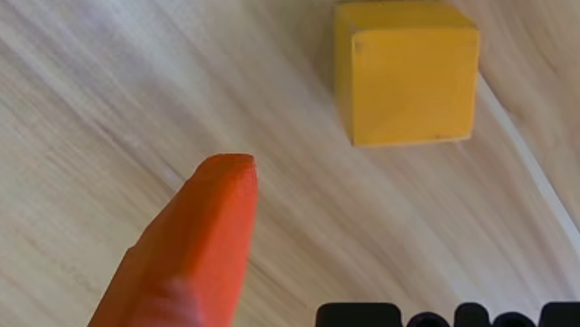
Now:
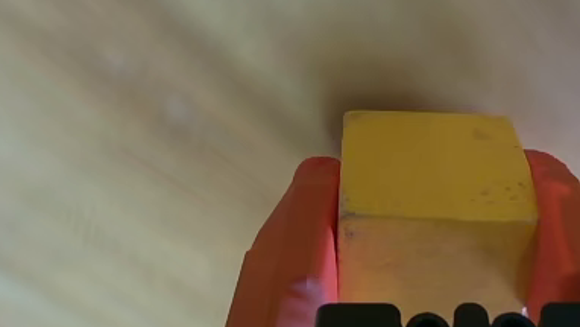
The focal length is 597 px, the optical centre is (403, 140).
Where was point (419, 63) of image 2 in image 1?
[330, 141]
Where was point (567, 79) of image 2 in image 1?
[418, 150]
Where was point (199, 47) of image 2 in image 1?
[191, 133]
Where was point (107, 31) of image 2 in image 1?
[130, 122]
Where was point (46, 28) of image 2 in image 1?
[88, 121]
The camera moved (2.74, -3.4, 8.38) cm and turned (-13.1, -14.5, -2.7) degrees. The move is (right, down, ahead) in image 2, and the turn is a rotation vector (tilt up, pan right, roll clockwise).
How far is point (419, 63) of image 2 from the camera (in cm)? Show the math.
Match in image 1: (330, 141)
Lens distortion: small
Without the rotation = (330, 141) rotated by (13.1, 14.5, 2.7) degrees = (486, 1)
Shift in x = 486 - 419 = 67 px
Pixels from centre = 486 - 403 = 83 px
Depth = (focal length * move right - pixels from centre * move ahead) / shift = (597 * 2.74 - 83 * 8.38) / 67 = (1635.78 - 695.54) / 67 = 940.24 / 67 = 14.0 cm
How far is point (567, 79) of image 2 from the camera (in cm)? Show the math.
Match in image 1: (418, 150)
Lens distortion: small
Without the rotation = (418, 150) rotated by (13.1, 14.5, 2.7) degrees = (579, 13)
Shift in y = 13 - 79 = -66 px
Pixels from centre = 13 - 140 = -127 px
Depth = (focal length * move down - pixels from centre * move ahead) / shift = (597 * (-3.4) - (-127) * 8.38) / (-66) = (-2029.8 - (-1064.26)) / (-66) = -965.54 / (-66) = 14.6 cm
